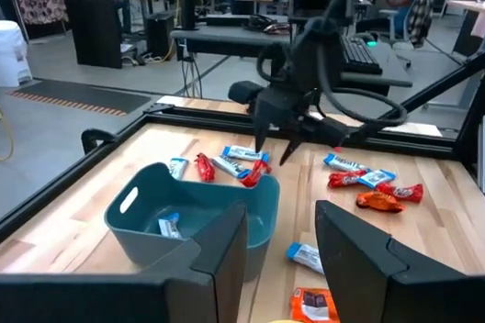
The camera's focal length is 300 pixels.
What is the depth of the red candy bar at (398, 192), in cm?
52.0
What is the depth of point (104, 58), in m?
3.856
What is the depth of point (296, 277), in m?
0.377
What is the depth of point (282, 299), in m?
0.350
